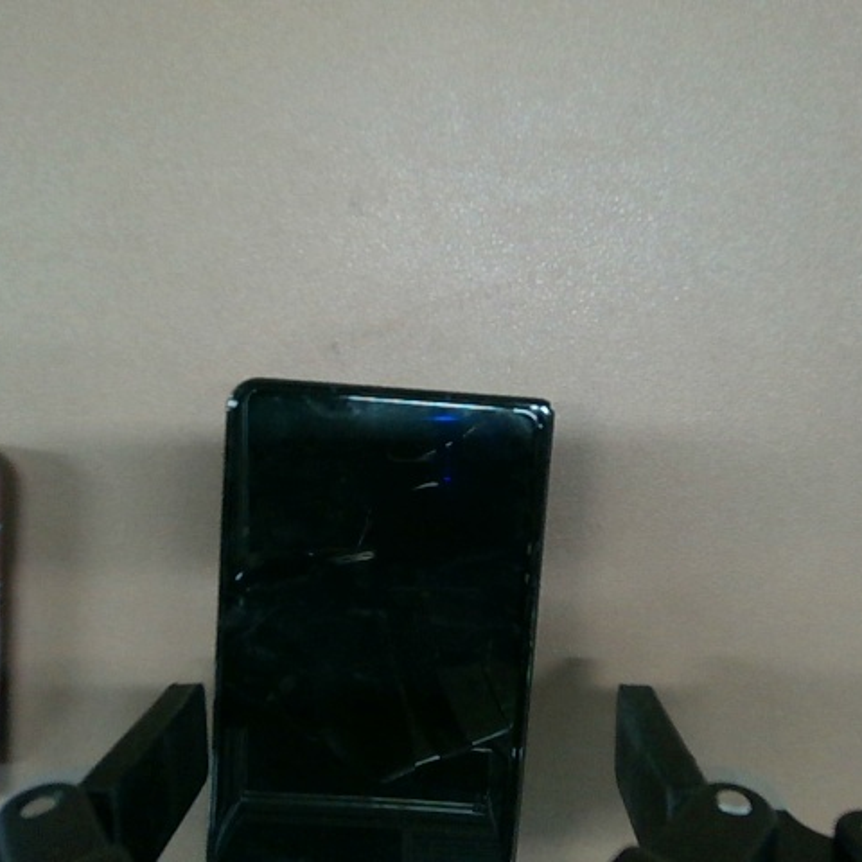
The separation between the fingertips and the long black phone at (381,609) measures 1.2 inches.
